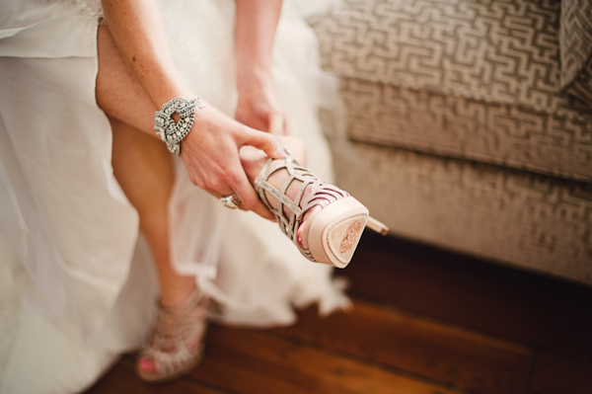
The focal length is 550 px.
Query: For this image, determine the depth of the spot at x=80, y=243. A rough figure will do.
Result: 76 cm
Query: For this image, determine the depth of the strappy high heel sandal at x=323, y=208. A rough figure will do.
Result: 58 cm
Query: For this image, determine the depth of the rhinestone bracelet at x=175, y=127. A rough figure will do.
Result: 65 cm
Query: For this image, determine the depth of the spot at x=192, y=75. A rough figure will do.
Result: 72 cm
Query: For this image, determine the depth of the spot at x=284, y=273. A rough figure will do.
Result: 92 cm
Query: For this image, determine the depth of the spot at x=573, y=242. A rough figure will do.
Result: 85 cm
